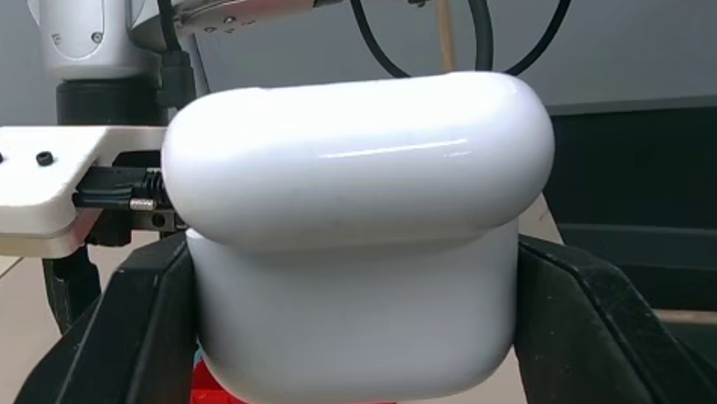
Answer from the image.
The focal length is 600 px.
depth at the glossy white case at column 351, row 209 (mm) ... 74
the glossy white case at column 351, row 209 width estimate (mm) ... 46
